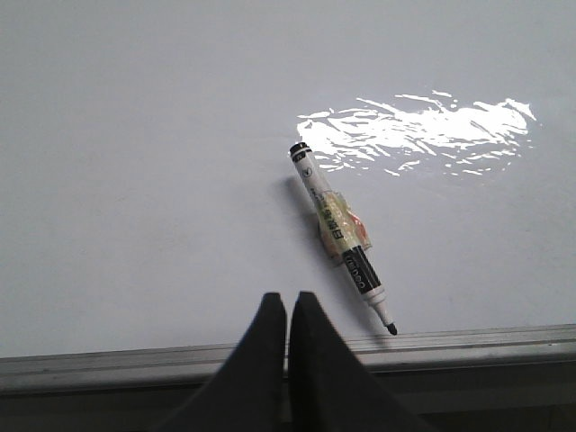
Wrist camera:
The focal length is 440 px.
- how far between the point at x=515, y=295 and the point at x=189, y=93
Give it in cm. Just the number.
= 27
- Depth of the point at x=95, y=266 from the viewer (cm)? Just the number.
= 29
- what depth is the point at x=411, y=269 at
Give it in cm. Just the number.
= 30
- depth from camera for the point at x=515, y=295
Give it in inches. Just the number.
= 12
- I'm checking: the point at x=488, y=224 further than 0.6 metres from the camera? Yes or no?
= No
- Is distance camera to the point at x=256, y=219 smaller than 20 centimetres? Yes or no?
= No
